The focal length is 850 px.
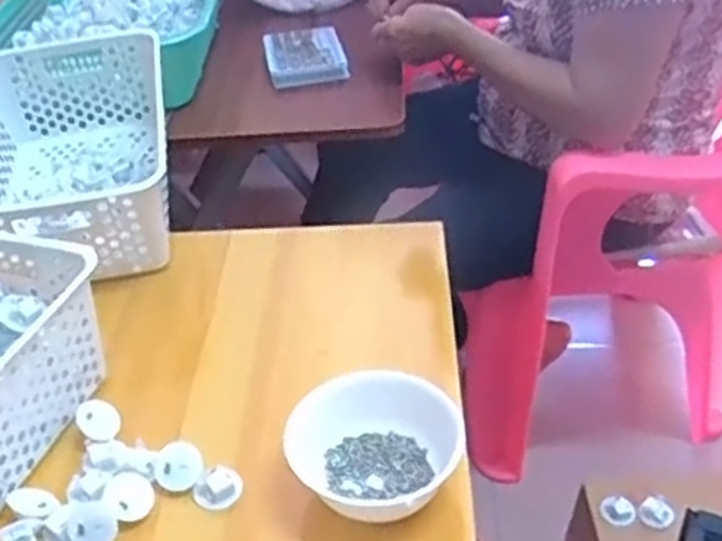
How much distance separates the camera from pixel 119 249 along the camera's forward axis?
77.4cm

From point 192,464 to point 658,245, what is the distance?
70.2 cm

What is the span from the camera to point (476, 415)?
1208 millimetres

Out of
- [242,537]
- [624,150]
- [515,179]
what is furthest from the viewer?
[515,179]

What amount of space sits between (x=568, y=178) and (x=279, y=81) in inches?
14.91

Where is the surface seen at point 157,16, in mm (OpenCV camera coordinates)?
(-294, -367, 1218)

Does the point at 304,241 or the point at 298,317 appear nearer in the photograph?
the point at 298,317

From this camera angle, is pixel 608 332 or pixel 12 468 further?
pixel 608 332

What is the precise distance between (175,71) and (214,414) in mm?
530

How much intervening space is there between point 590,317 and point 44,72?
0.879 m

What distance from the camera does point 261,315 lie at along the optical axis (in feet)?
2.412

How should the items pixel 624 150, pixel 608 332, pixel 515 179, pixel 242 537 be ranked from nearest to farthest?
1. pixel 242 537
2. pixel 624 150
3. pixel 515 179
4. pixel 608 332

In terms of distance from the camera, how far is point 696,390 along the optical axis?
3.929ft

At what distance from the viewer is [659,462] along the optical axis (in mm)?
1248

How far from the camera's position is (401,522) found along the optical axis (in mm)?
558

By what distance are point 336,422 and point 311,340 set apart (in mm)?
120

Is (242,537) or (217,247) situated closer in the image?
(242,537)

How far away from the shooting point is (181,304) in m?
0.821

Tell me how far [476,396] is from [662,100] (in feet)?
1.548

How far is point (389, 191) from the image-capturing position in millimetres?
1386

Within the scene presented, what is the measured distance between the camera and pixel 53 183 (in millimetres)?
851

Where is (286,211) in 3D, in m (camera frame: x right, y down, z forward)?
(-0.134, -0.106, 1.537)

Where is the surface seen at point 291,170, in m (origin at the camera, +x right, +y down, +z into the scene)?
(-0.124, -0.177, 1.511)
